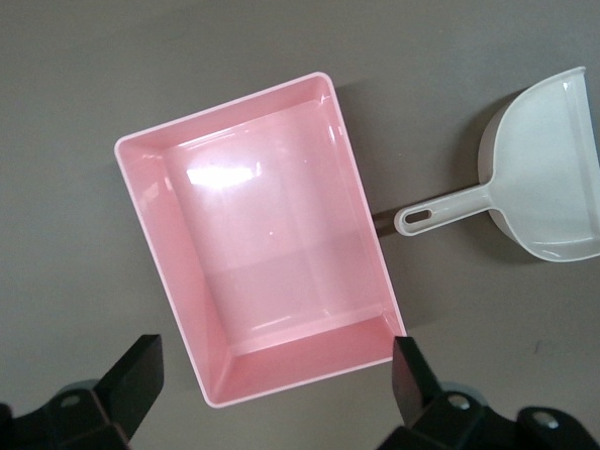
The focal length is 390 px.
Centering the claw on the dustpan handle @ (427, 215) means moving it 15.7 centimeters to the right and 3.2 centimeters up.
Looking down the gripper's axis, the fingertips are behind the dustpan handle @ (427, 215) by 29.9 centimeters.
